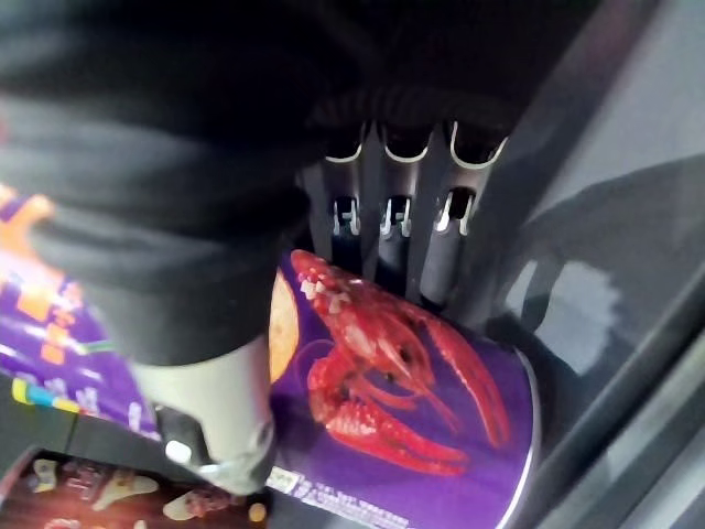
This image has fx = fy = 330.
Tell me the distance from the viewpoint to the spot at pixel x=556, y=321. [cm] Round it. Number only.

13

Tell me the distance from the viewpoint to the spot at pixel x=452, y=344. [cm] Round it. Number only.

10

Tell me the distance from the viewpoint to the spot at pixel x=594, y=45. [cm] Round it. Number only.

14

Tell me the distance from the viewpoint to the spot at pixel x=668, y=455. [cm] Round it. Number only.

9

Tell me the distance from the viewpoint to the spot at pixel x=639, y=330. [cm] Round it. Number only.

11

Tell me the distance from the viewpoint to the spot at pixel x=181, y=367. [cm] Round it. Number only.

6

